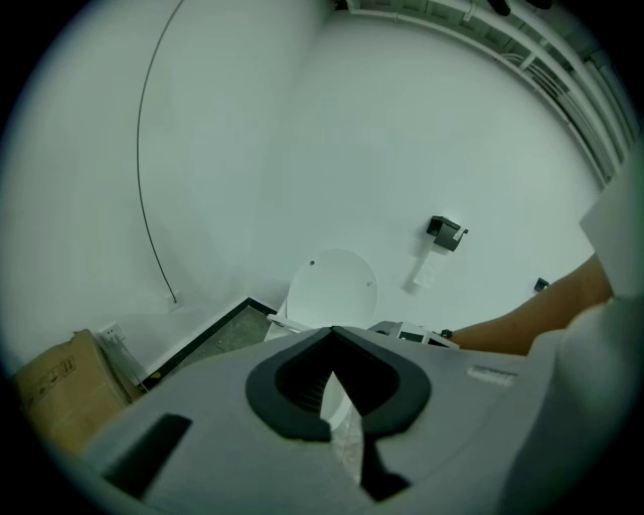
- i need the depth for the lid at (332, 291)
- 61.0cm
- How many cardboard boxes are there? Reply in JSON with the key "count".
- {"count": 1}
- Say how much deeper pixel (255, 286) sits than pixel (431, 132).
- 54.9cm
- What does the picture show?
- A fisheye view past a gripper shows a white-walled room with a white toilet with its lid up, a cardboard box on the left, a dark device on the wall and a person's arm on the right.
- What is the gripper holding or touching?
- Possibly something pale and translucent between its jaws; it's unclear.
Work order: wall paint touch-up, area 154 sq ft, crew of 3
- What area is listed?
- 154 sq ft
